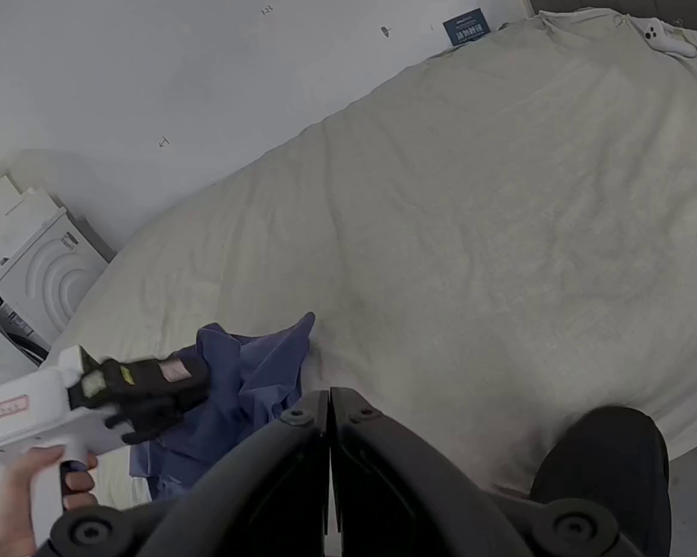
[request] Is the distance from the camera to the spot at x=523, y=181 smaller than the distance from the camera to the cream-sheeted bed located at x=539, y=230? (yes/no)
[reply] no
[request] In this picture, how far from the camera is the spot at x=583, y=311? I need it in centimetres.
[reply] 23.7 cm.
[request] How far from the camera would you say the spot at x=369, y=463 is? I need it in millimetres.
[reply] It's 75 mm away.
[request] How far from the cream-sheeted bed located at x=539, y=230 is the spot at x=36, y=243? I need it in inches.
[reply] Roughly 63.7 in.
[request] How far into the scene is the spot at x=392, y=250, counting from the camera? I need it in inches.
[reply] The camera is 16.2 in from the spot at x=392, y=250.
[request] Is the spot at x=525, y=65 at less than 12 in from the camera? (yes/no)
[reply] no
